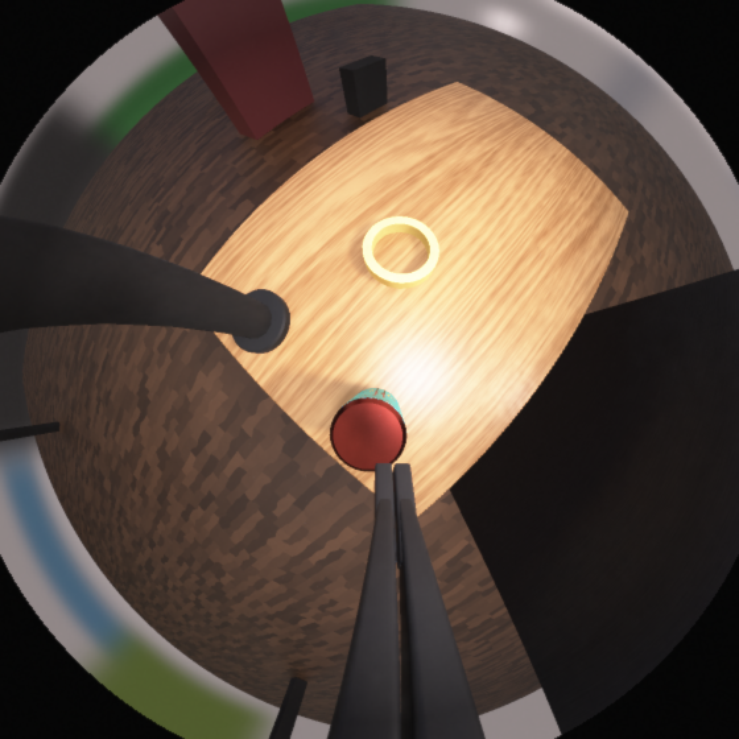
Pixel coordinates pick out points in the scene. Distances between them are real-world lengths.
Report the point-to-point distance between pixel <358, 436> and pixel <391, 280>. 19.5 centimetres.
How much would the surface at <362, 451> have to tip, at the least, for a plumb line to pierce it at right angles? 0°.
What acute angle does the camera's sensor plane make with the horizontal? 4°.
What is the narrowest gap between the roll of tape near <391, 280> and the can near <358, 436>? 13.3 centimetres.
